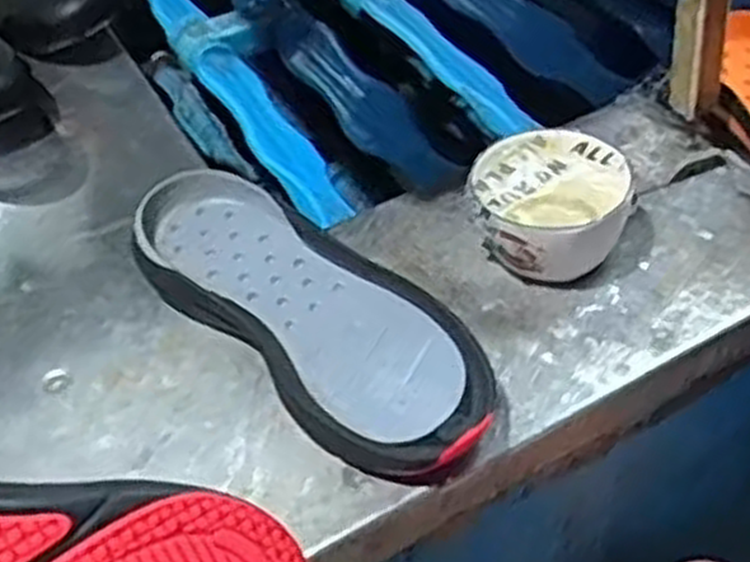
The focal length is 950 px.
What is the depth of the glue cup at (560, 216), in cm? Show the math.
Endpoints: (467, 192), (634, 192)
True size ~ 11.3 cm
Apparent size = 634 - 467 = 167 px
Distance = focal length * true size / apparent size = 950 * 11.3 / 167 = 64.3 cm
